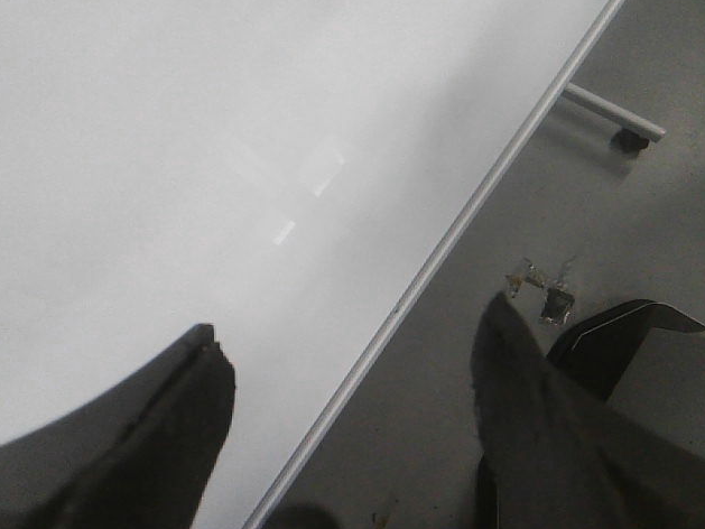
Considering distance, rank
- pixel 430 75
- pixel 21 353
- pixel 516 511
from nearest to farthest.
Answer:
pixel 516 511 → pixel 21 353 → pixel 430 75

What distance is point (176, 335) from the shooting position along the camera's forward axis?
1.118ft

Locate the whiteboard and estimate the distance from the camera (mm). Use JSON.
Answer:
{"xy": [161, 129], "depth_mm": 296}

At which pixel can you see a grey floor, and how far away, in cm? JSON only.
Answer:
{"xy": [620, 242], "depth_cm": 104.0}

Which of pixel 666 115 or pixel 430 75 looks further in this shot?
pixel 666 115

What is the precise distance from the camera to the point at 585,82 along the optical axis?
1079 mm

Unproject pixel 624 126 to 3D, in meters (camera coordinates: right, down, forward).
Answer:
(0.512, -0.261, 1.039)

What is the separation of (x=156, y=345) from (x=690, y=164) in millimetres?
1074

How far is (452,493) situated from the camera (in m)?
0.962

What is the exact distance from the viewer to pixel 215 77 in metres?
0.304

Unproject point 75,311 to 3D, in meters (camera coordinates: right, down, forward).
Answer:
(-0.149, 0.025, 0.302)

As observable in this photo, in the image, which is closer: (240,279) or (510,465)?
(510,465)

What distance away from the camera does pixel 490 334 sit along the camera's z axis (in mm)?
110

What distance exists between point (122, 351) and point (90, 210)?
8.6 cm

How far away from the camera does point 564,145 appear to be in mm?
1089

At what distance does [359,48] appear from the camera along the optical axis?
35.1 cm

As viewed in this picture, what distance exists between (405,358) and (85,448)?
968 millimetres

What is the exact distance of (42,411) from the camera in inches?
12.14

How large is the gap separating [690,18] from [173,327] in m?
1.200
